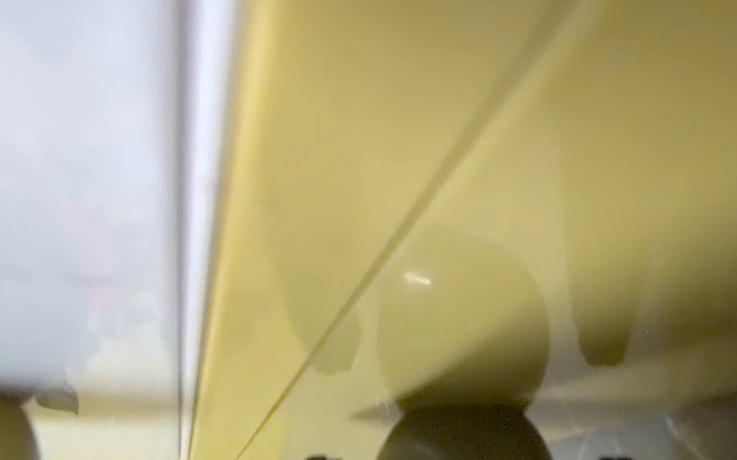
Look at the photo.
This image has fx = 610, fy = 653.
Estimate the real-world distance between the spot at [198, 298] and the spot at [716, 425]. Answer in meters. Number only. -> 0.074
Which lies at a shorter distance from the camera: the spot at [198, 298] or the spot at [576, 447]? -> spot at [198, 298]
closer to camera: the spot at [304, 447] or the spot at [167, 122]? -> spot at [167, 122]
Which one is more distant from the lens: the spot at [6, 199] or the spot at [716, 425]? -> spot at [716, 425]
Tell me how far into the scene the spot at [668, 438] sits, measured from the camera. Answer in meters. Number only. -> 0.098
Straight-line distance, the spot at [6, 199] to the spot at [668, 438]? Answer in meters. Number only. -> 0.095
